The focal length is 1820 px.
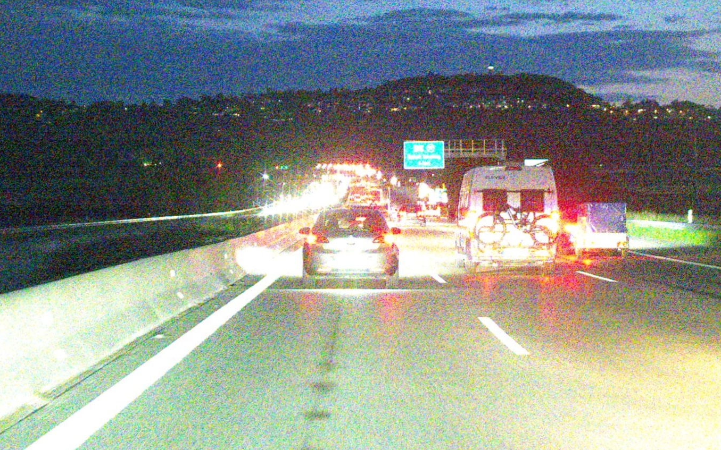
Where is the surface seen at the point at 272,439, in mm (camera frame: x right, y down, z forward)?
(-573, 1384, 11816)

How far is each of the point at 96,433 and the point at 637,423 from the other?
3762mm

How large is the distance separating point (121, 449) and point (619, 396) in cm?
493

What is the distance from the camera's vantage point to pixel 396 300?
94.4 ft

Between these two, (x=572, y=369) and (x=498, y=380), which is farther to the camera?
(x=572, y=369)

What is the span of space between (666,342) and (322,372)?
522 centimetres

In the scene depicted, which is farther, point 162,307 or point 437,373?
point 162,307

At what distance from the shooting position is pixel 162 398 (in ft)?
46.8

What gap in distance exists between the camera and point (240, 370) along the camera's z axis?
16.7 meters

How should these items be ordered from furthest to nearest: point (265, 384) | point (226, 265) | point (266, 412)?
point (226, 265) > point (265, 384) > point (266, 412)

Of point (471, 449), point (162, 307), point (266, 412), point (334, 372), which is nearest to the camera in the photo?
point (471, 449)

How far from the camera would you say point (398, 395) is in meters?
14.6

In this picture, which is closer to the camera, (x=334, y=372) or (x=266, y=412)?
(x=266, y=412)

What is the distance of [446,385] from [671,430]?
129 inches

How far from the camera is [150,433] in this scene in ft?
39.8

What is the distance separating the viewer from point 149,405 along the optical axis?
543 inches

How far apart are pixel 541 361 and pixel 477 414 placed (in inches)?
183

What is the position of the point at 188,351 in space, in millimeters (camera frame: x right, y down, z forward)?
(-1771, 1295, 18718)

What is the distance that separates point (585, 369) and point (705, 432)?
15.6 feet

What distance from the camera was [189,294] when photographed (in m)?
25.2

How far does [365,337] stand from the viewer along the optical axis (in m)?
20.8

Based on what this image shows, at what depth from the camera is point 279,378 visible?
627 inches

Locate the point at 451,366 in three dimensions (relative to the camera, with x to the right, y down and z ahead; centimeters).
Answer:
(86, 134, 1728)
